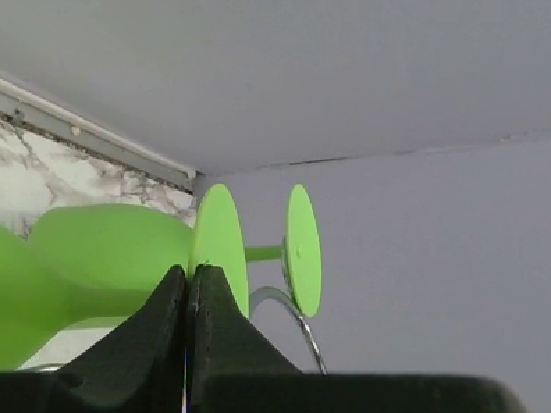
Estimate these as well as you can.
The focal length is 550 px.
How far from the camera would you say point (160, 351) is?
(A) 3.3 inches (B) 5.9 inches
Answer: (A)
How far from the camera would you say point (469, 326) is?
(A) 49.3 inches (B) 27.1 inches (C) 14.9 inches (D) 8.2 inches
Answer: (B)
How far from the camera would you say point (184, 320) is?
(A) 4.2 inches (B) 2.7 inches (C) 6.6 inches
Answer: (A)
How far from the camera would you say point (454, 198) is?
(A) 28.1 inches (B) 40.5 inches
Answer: (A)
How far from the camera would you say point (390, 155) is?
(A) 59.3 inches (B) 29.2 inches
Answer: (B)
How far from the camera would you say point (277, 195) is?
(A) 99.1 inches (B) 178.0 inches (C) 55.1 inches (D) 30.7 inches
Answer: (D)
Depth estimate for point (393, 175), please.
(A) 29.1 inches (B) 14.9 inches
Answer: (A)
